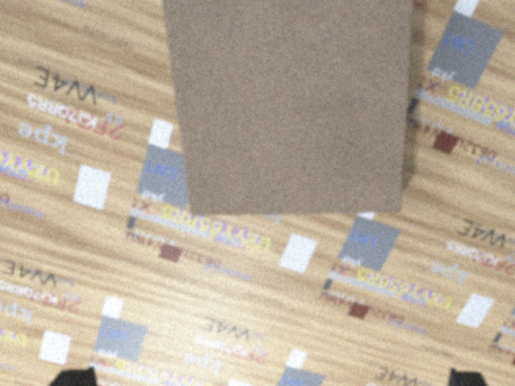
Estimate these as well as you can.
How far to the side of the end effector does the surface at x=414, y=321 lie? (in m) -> 0.092 right
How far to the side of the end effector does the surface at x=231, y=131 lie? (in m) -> 0.052 left
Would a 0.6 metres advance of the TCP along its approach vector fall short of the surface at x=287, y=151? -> no
